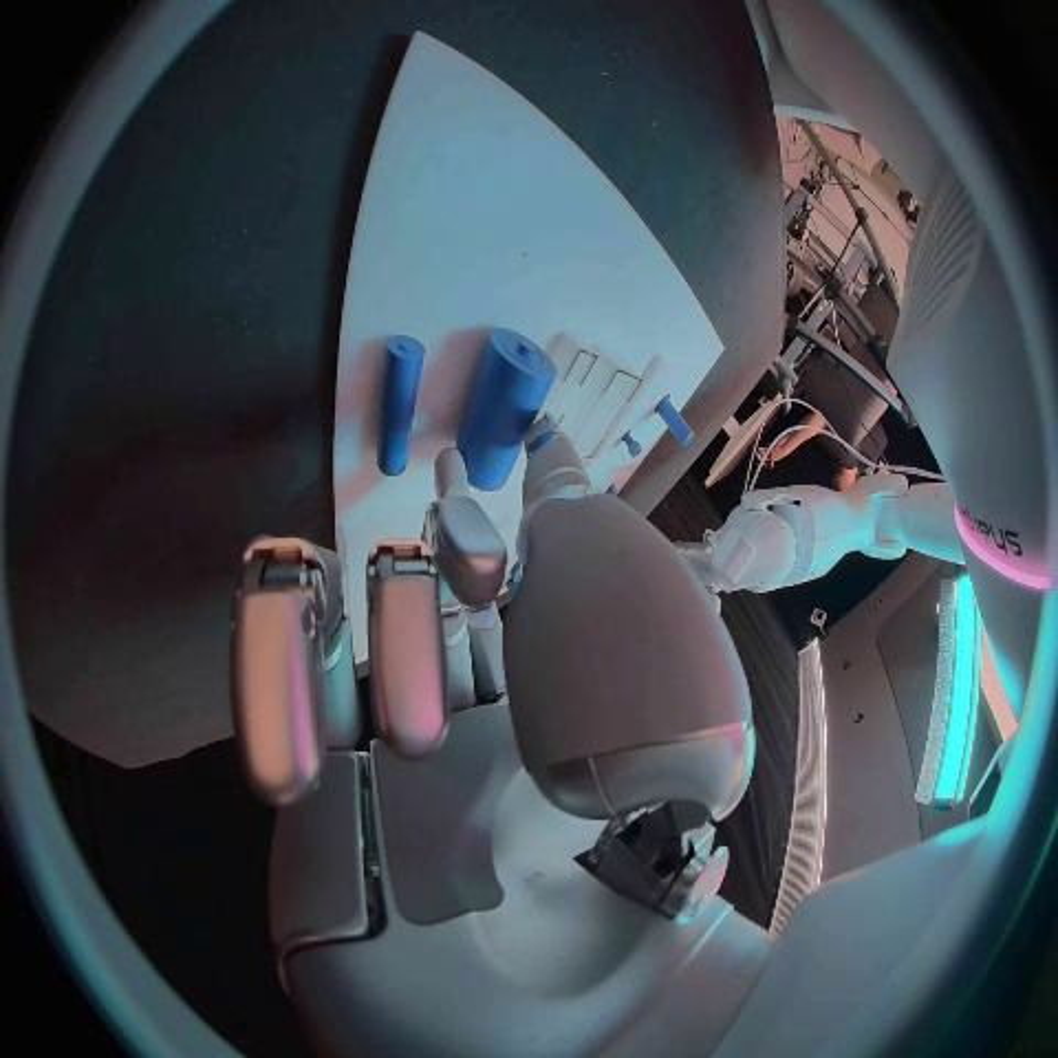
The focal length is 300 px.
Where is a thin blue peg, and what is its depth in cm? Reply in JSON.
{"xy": [400, 402], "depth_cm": 10.3}
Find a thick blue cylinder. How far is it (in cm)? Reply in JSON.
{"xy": [510, 402], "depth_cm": 11.8}
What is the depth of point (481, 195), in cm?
7.7
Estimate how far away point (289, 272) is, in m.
0.062
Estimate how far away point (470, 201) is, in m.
0.077
